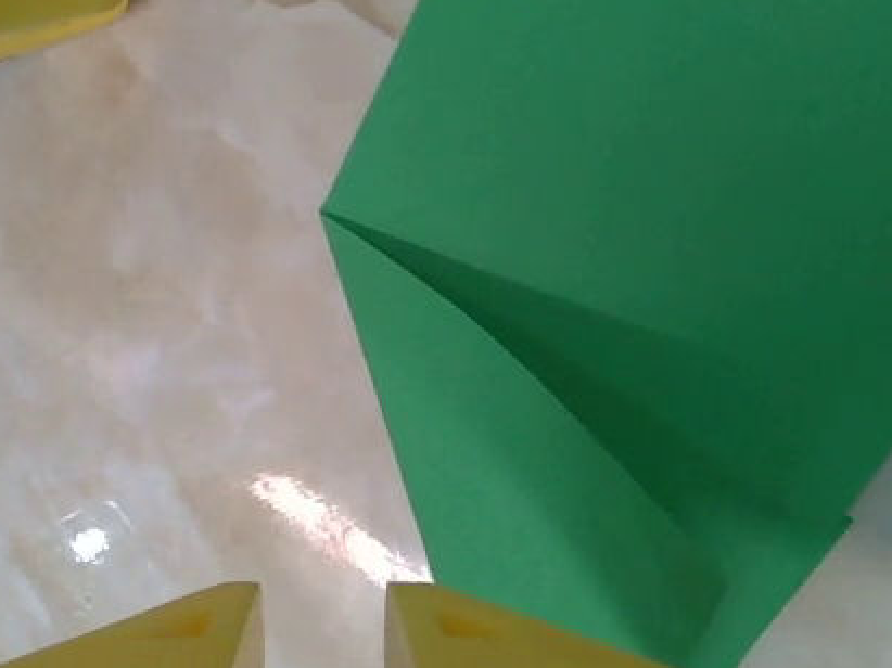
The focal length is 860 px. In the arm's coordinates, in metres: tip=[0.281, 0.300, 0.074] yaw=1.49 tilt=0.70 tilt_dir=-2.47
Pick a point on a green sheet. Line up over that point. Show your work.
Green sheet: pixel (671, 209)
Where the gripper would land: (501, 518)
Error right in the picture ≈ 0.029 m
Error up in the picture ≈ 0.051 m
Picture right, in the arm's axes = (cos(yaw), sin(yaw)) = (cos(1.49), sin(1.49)) = (0.081, 0.997)
Picture up, in the arm's axes = (-sin(yaw), cos(yaw)) = (-0.997, 0.081)
Move = error right · picture right + error up · picture up = 0.029 · (0.081, 0.997) + 0.051 · (-0.997, 0.081) = (-0.048, 0.033) m
New position = tip + move = (0.281, 0.300) + (-0.048, 0.033) = (0.233, 0.333) m
Length of the move = √((-0.048)² + 0.033²) = 0.058 m
Lined up before moving (within 0.02 m)? 0.058 ≥ 0.02, so no
